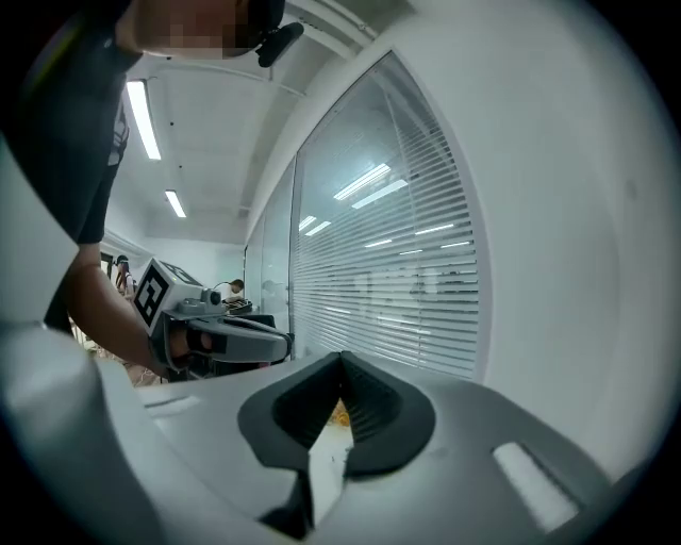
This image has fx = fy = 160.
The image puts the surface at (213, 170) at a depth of 100 inches.
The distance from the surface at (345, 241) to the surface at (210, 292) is 22 inches.
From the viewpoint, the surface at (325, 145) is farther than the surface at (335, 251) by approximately 6 inches.
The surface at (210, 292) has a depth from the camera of 7 inches.
